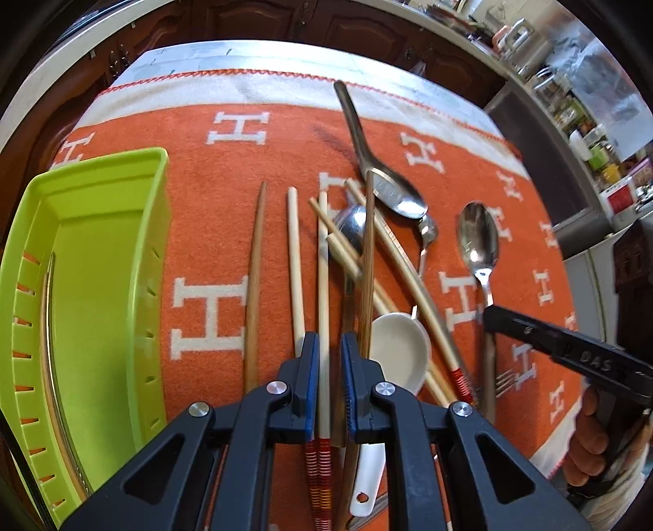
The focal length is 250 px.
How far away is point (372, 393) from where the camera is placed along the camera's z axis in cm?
7.7

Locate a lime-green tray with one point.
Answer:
(102, 262)

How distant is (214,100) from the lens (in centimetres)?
17.0

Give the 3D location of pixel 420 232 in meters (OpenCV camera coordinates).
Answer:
(0.071, -0.034, 0.174)

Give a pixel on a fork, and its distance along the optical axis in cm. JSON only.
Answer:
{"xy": [504, 378], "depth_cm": 16.1}

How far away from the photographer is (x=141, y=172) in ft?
0.323

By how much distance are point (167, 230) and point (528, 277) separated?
334 millimetres

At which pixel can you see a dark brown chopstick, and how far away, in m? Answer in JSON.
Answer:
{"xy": [368, 253], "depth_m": 0.135}

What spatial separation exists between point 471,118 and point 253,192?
1.369 ft

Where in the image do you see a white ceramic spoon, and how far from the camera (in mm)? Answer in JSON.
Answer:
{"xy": [398, 351], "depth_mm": 127}

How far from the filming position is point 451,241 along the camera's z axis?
0.615 feet

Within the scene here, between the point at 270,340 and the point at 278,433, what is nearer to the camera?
the point at 278,433

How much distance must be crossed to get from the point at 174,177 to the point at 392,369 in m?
0.182

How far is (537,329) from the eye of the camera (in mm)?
116

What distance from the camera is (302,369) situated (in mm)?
91

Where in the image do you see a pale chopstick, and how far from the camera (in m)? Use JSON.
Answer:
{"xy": [323, 278], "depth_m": 0.143}

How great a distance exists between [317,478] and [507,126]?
106.7 centimetres

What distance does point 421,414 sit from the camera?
6.5cm

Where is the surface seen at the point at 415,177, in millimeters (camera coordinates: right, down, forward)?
(80, -89, 200)

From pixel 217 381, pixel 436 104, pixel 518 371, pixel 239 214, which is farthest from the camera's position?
pixel 436 104

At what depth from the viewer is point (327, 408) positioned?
0.116m

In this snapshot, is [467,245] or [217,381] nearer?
[217,381]
